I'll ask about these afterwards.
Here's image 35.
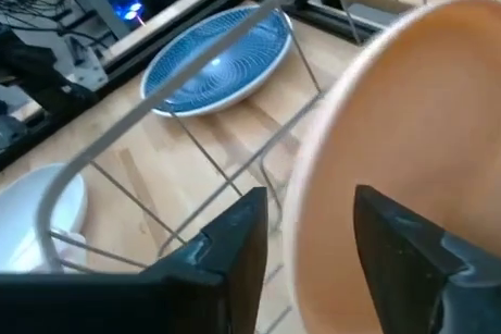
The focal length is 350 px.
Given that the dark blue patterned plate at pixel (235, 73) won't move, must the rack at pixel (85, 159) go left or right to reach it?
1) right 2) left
1
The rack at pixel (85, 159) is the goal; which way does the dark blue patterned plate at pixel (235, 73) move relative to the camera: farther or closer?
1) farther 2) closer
2
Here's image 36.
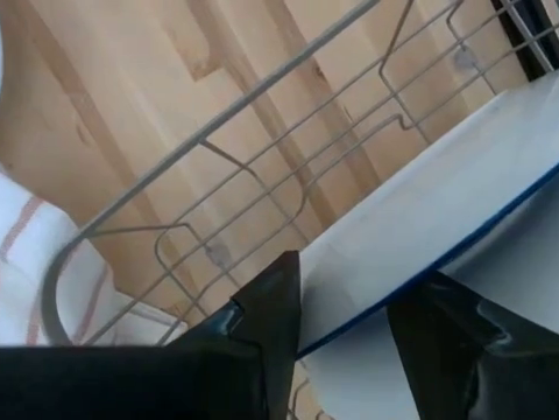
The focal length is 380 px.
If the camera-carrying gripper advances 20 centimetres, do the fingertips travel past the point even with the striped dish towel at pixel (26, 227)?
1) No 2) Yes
2
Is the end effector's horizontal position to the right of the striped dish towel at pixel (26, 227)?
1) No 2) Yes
2
